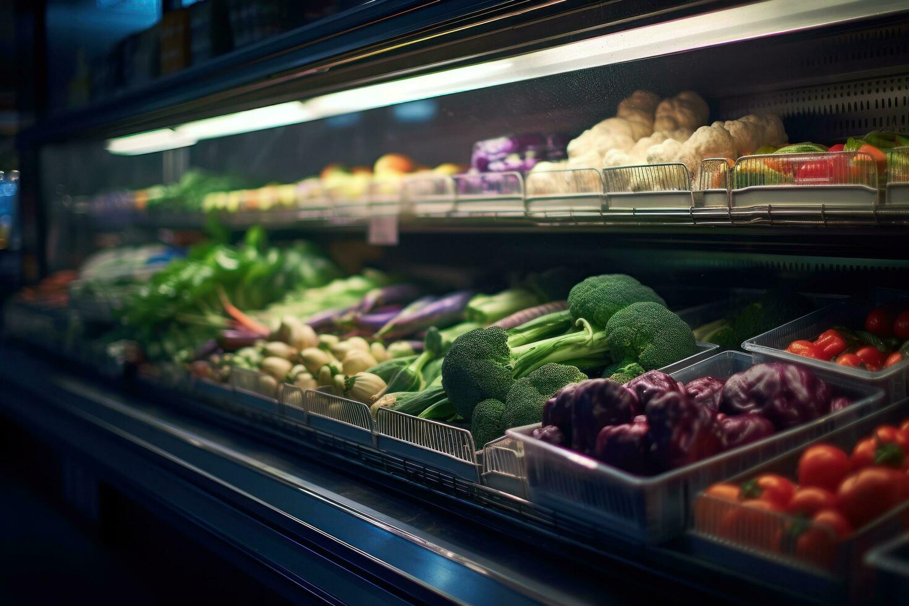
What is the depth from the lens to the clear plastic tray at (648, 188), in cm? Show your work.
Edge pixels: (605, 196), (692, 190)
Physical span across the line of sight ≈ 19.5 cm
Span in the image = sqrt((692 - 605)^2 + (196 - 190)^2) = 87 px
Focal length ≈ 710 px
Distance from the camera = focal length * physical span / span in the image = 710 * 19.5 / 87 = 159.1 cm
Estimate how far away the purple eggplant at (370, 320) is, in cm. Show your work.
Edge pixels: (339, 325), (397, 315)
Physical span across the line of sight ≈ 22.7 cm
Span in the image = sqrt((397 - 339)^2 + (325 - 315)^2) = 59 px
Distance from the camera = focal length * physical span / span in the image = 710 * 22.7 / 59 = 273.2 cm
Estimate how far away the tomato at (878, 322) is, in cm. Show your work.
Edge pixels: (879, 307), (879, 337)
Physical span across the line of sight ≈ 6.6 cm
Span in the image = 337 - 307 = 30 px
Distance from the camera = focal length * physical span / span in the image = 710 * 6.6 / 30 = 156.2 cm
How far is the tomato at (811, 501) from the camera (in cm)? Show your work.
Edge pixels: (790, 500), (835, 504)
Physical span across the line of sight ≈ 6.4 cm
Span in the image = sqrt((835 - 790)^2 + (504 - 500)^2) = 45 px
Distance from the camera = focal length * physical span / span in the image = 710 * 6.4 / 45 = 101.0 cm
